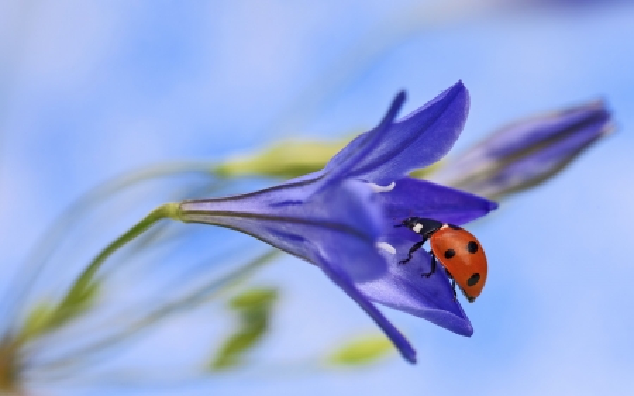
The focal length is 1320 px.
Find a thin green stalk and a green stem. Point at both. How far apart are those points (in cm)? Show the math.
Thin green stalk: pixel (162, 312), depth ≈ 14.0 cm
Green stem: pixel (116, 245), depth ≈ 10.1 cm
Offset across the image ≈ 0.8 cm
Depth offset = 14.0 - 10.1 = 3.9 cm
Distance = sqrt(offset across the image^2 + depth offset^2) = sqrt(0.8^2 + 3.9^2) = 4.0 cm
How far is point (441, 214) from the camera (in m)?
0.102
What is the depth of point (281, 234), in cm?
9.9
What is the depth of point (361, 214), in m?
0.087
